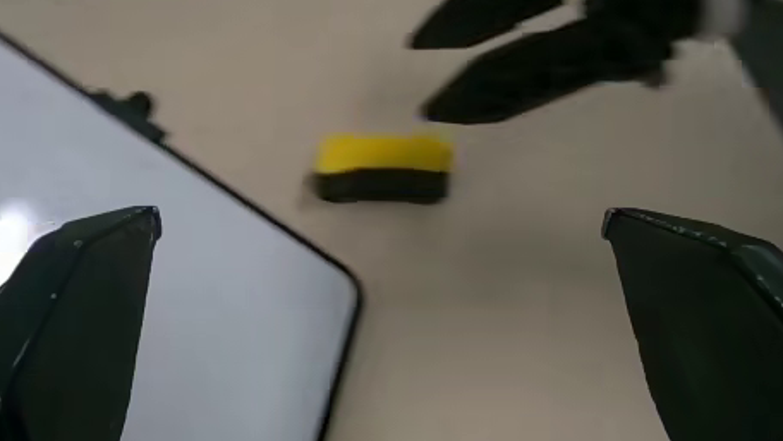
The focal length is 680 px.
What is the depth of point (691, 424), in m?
0.081
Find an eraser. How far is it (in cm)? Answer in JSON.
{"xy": [382, 169], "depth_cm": 36.6}
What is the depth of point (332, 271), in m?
0.312
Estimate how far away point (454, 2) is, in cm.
33.2
